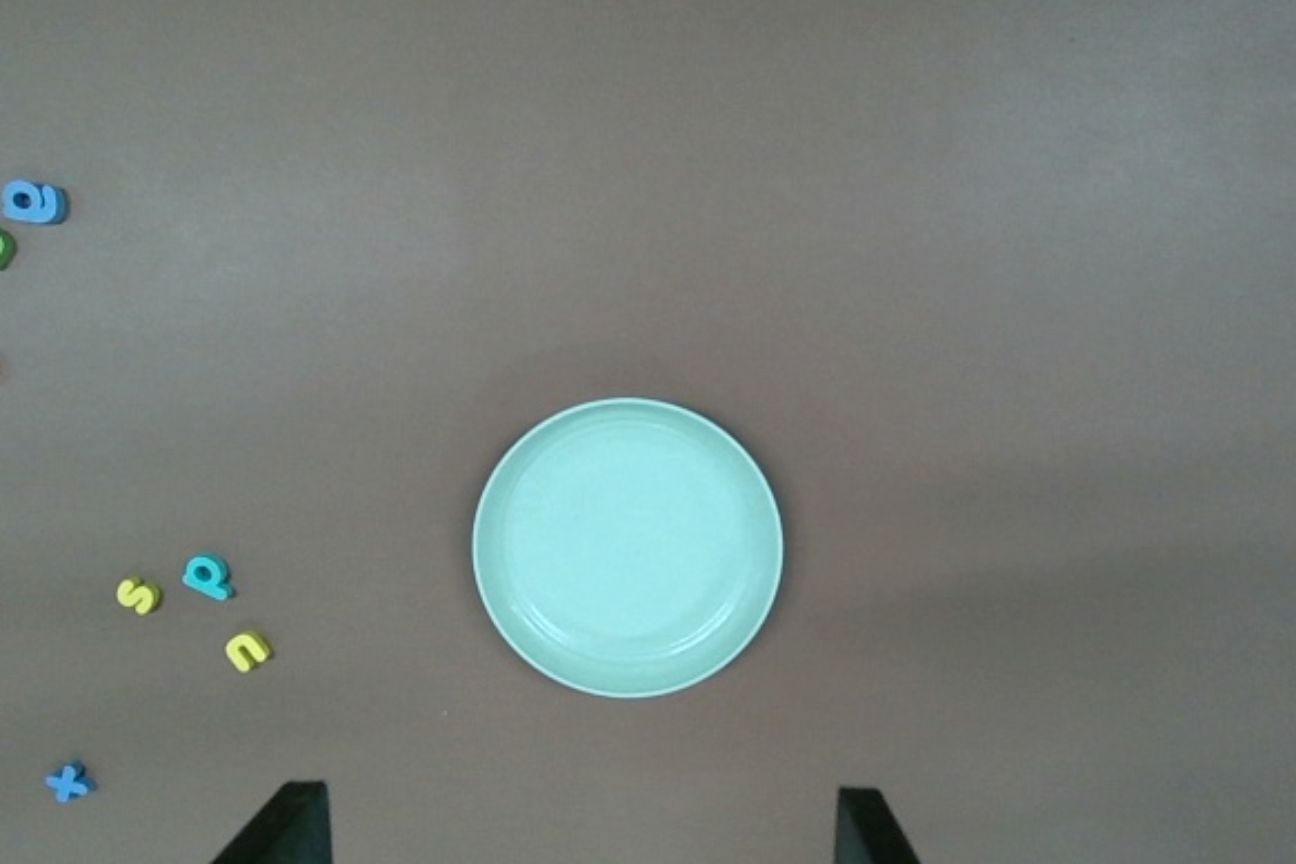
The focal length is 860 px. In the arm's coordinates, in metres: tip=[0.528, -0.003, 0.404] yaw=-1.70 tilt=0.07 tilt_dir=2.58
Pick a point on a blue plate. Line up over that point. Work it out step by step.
Blue plate: at (630, 518)
Going straight down, the gripper lands at: (642, 477)
Gap right in the image ≈ -0.009 m
Gap up in the image ≈ -0.027 m
Image right, in the arm's axes = (cos(yaw), sin(yaw)) = (cos(-1.70), sin(-1.70)) = (-0.129, -0.992)
Image up, in the arm's axes = (-sin(yaw), cos(yaw)) = (0.992, -0.129)
Move = gap right × image right + gap up × image up = -0.009 × (-0.129, -0.992) + (-0.027) × (0.992, -0.129) = (-0.026, 0.012) m
Goal = tip + move = (0.528, -0.003) + (-0.026, 0.012) = (0.502, 0.009) m
Distance to move = √((-0.026)² + 0.012²) = 0.029 m
Lined up before moving (within 0.02 m)? 0.029 ≥ 0.02, so no
